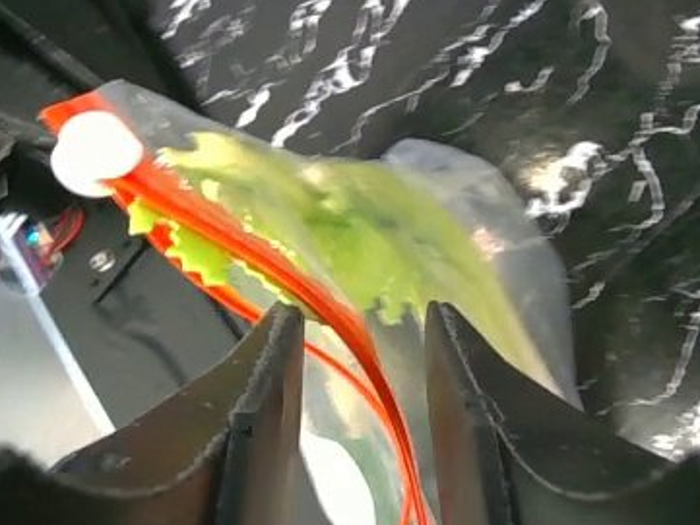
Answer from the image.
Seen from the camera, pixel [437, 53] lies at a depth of 45 centimetres.
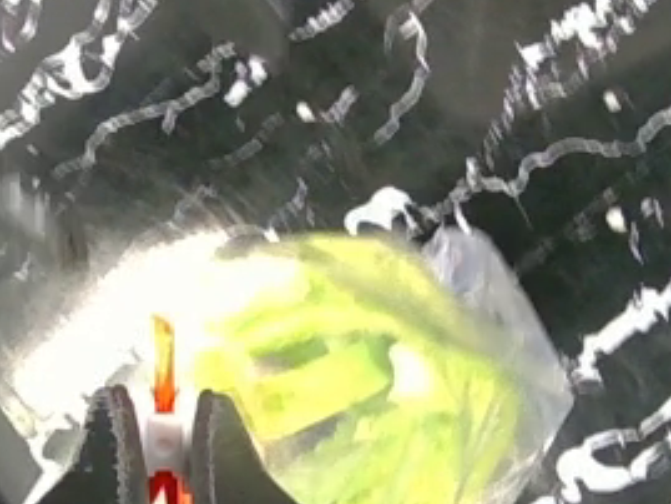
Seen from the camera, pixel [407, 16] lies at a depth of 44 centimetres.
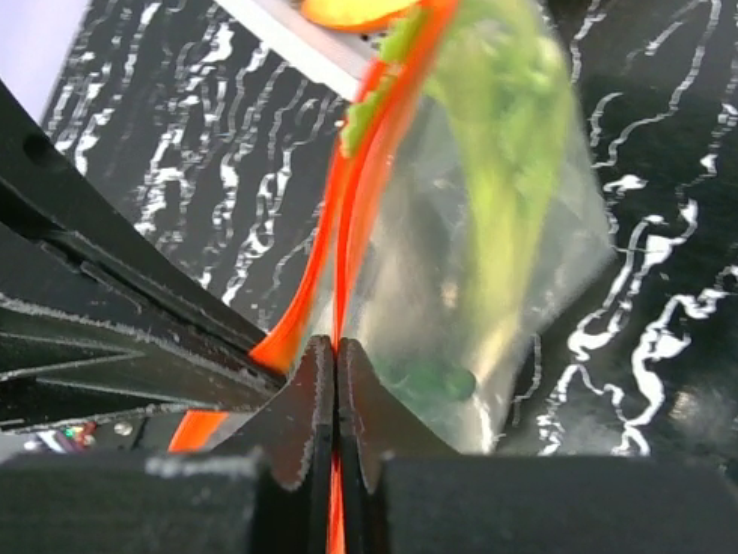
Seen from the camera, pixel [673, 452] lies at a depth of 37 centimetres.
